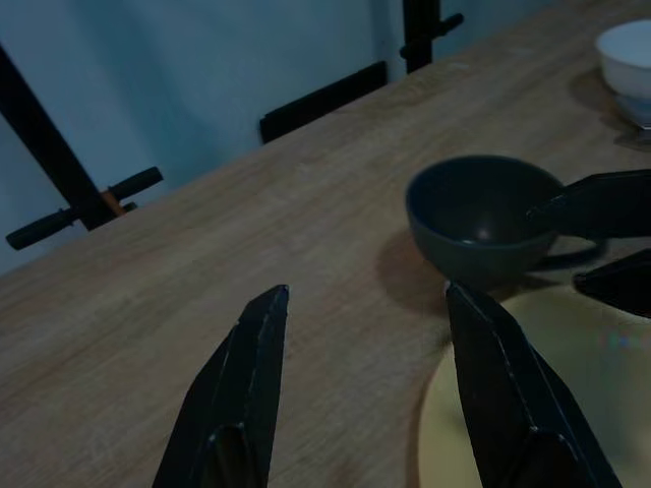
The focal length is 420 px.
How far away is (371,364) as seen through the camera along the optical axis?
25.1 centimetres

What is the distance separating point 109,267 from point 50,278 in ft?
0.170

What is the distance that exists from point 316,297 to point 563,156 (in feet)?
0.859

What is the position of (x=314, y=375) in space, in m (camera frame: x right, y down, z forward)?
(-0.009, 0.081, 0.250)

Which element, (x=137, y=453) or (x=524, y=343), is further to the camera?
(x=137, y=453)

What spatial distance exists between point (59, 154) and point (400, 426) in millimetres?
706

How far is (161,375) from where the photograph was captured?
26.5cm

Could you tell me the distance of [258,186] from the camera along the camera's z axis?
1.352ft

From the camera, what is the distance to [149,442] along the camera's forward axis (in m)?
0.233

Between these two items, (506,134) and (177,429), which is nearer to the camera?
(177,429)

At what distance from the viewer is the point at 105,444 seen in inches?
9.26

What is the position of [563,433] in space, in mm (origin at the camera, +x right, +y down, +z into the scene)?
(35, 29, 63)

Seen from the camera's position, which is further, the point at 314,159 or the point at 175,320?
the point at 314,159

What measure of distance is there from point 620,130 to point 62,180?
78.0 cm

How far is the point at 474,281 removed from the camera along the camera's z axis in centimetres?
25.4

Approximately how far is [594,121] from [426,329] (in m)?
0.306

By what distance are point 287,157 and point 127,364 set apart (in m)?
0.259

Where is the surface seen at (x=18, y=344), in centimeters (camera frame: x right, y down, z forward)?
(-22.5, 7.4, 29.8)

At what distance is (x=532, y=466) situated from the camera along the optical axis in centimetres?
6.7

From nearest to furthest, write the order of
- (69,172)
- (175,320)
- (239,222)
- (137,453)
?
(137,453), (175,320), (239,222), (69,172)

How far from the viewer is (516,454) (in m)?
0.068

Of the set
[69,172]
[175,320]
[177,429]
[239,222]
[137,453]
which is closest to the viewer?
[177,429]

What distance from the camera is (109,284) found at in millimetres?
335
